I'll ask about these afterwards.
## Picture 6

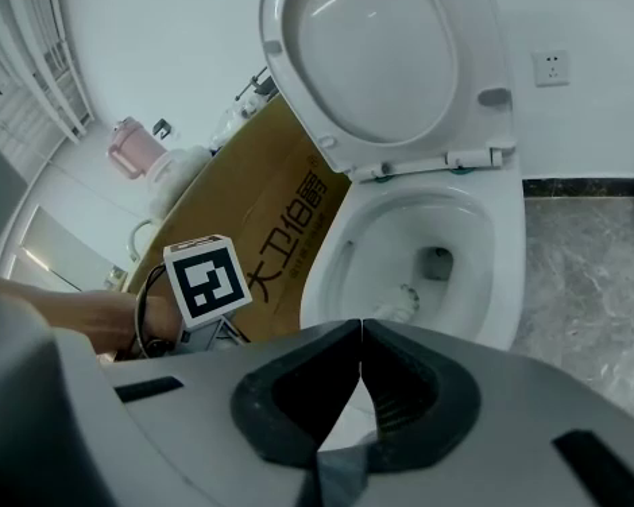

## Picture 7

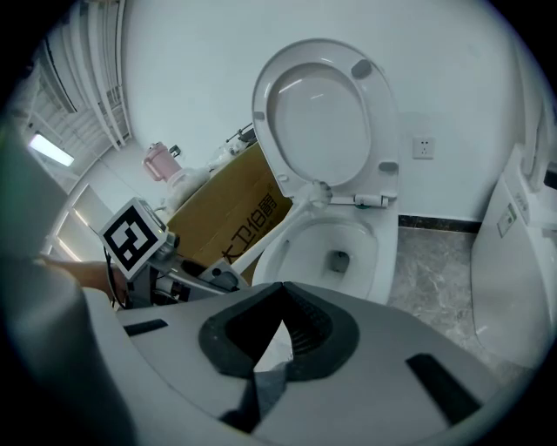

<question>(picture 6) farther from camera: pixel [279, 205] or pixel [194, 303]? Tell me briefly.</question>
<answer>The farther one is pixel [279, 205].</answer>
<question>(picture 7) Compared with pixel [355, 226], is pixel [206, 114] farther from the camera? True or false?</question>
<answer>true</answer>
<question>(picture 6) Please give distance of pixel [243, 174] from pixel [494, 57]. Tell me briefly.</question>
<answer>Around 17.9 inches.</answer>
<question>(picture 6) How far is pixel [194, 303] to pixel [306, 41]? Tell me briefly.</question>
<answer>Close to 14.8 inches.</answer>
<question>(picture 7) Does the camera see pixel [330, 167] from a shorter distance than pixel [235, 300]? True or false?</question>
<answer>false</answer>
